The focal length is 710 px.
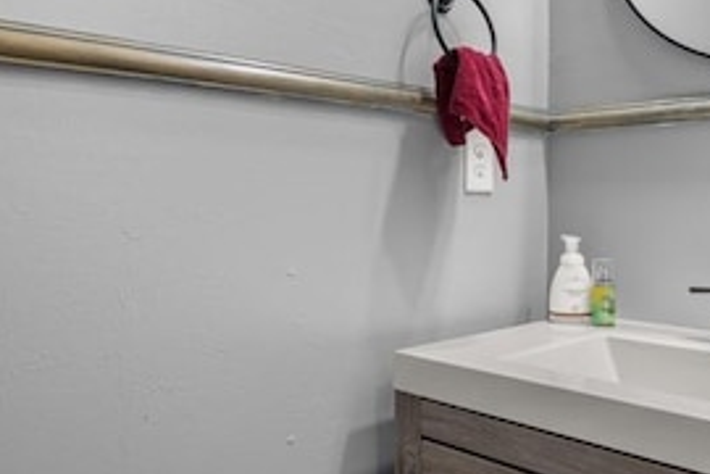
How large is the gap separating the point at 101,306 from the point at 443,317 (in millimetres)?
567

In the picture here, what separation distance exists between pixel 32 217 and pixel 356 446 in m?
0.56

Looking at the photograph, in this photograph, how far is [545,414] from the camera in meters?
0.79

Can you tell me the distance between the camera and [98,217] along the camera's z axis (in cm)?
81

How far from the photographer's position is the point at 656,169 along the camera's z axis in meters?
1.20

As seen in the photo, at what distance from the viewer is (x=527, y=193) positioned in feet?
4.32

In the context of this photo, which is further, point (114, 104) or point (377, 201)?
point (377, 201)

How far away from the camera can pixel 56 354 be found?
0.78m

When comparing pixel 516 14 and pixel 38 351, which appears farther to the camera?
pixel 516 14

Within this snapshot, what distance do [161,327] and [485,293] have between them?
602mm

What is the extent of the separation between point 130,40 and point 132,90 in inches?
2.3

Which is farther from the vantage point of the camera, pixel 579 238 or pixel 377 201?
pixel 579 238

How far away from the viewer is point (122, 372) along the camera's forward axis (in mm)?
830

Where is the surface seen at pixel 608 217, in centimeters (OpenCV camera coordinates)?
(46, -4, 127)

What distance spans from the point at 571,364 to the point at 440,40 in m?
0.55

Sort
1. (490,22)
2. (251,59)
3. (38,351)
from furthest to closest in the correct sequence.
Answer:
(490,22) > (251,59) > (38,351)

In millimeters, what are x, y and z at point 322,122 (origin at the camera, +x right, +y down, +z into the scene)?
(-45, -163, 998)

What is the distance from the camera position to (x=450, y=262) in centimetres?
118

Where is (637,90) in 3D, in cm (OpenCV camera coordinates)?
(50, -26, 123)

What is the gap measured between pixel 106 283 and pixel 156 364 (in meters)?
0.12

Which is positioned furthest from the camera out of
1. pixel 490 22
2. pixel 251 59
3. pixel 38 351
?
pixel 490 22

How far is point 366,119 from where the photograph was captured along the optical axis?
105 cm

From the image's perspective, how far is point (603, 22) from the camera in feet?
4.16
